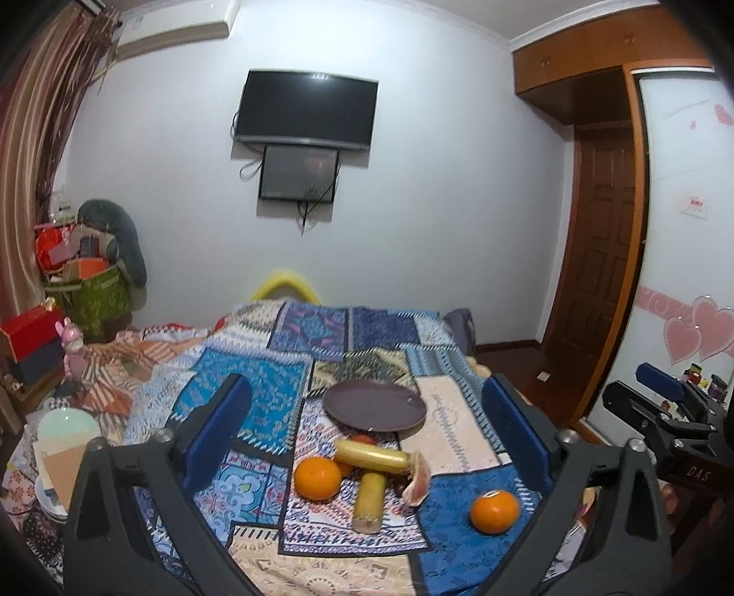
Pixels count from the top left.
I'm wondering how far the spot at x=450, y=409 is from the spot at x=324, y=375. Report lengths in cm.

Looks like 28.2 cm.

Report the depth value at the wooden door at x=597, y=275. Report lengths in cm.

157.0 cm.

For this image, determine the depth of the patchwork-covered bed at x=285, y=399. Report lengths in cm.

Looks like 49.3 cm.

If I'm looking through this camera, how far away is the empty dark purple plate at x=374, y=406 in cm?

Roughly 50.8 cm from the viewpoint.

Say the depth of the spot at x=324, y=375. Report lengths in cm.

Maybe 60.7 cm.

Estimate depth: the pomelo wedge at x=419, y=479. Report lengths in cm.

Looks like 30.7 cm.

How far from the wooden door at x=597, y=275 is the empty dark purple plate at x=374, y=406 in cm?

Around 201.4 cm.

